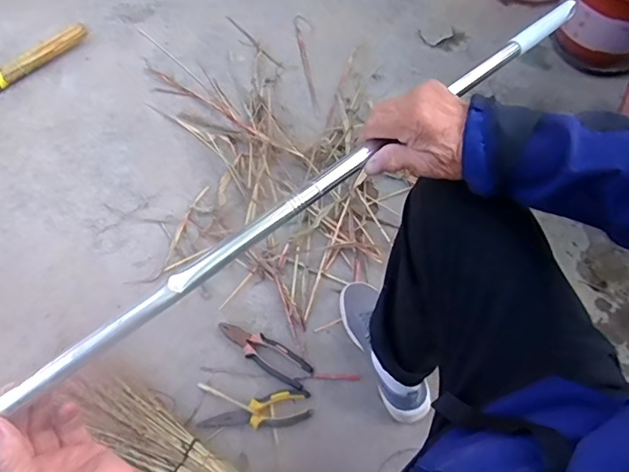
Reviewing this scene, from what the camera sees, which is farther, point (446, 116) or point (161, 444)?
point (161, 444)

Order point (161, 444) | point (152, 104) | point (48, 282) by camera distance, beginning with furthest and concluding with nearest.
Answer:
point (152, 104)
point (48, 282)
point (161, 444)

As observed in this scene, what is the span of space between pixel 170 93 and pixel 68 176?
32.6cm

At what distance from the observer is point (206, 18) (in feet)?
4.608

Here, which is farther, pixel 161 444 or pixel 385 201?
pixel 385 201

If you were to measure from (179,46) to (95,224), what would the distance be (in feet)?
1.890

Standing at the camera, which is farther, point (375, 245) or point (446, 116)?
point (375, 245)

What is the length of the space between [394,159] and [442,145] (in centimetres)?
4.4

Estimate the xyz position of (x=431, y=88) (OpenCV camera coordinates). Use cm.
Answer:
(10.6, -13.4, 44.0)

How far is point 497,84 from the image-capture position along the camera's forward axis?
130.2 cm

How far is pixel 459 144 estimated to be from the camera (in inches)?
17.27

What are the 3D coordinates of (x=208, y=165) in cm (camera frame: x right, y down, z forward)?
(-24.5, -16.3, 112.1)

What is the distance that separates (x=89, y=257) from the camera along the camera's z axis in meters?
1.018

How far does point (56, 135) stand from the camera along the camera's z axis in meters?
1.172

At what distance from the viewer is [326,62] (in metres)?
1.321

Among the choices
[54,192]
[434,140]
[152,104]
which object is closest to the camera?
[434,140]

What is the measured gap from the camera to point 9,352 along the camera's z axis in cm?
93.7

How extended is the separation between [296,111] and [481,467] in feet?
3.320

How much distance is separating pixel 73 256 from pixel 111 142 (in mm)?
308

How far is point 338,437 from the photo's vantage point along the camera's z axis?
34.00 inches

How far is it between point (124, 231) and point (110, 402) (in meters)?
0.374

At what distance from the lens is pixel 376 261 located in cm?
100.7

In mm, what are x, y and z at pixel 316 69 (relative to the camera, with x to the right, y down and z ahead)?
(4, -447, 1310)
